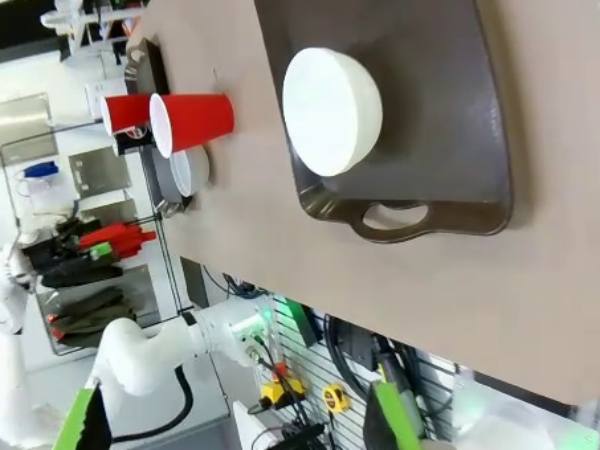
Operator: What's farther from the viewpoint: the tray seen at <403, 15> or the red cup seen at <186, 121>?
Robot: red cup
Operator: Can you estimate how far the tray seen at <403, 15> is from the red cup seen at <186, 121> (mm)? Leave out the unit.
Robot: 385
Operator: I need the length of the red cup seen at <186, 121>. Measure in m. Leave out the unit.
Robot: 0.126
